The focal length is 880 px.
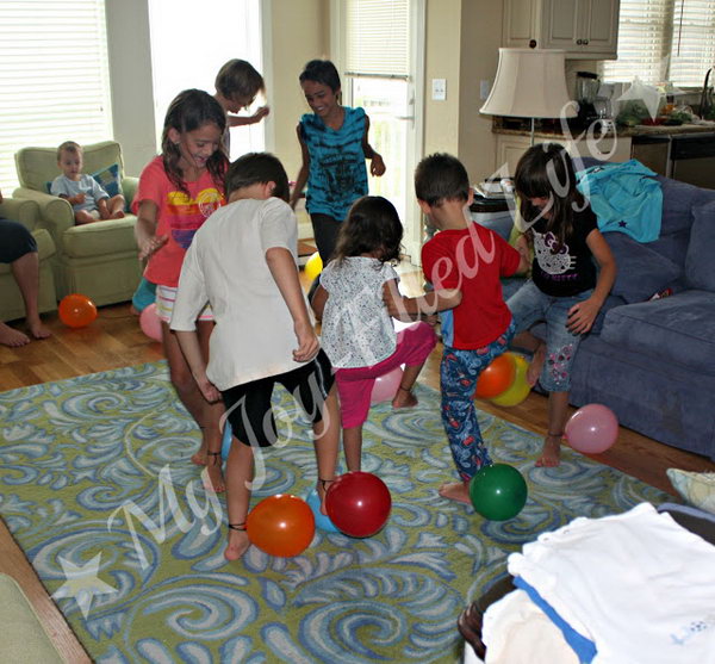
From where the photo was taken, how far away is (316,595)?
253 cm

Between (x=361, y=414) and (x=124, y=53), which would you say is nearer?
(x=361, y=414)

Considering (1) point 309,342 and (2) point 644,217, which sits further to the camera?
(2) point 644,217

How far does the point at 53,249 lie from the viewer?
204 inches

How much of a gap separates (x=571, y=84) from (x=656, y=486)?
13.0 ft

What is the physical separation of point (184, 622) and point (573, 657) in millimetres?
1401

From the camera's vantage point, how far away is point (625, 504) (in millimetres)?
3012

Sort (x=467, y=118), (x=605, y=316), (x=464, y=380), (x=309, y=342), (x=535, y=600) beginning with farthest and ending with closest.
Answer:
(x=467, y=118), (x=605, y=316), (x=464, y=380), (x=309, y=342), (x=535, y=600)

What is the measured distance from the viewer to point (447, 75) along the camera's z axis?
595 cm

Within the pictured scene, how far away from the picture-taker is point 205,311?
9.81ft

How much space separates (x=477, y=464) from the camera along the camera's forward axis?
2959mm

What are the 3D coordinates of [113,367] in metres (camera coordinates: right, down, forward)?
(-1.24, 0.18, 4.45)

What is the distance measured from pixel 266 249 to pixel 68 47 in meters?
4.32

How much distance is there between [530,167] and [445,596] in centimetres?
140

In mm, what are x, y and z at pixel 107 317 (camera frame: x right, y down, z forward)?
(-1518, -87, 5332)

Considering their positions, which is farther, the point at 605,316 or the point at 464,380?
the point at 605,316

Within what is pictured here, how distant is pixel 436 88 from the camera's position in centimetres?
606

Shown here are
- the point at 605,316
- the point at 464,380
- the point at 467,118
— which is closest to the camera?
the point at 464,380

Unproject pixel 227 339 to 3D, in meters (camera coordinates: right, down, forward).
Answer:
(-0.37, 0.02, 2.46)

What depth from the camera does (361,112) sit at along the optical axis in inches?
166

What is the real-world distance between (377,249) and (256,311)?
51 centimetres

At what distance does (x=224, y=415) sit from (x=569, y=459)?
4.34 feet

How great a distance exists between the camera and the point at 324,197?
13.6 ft
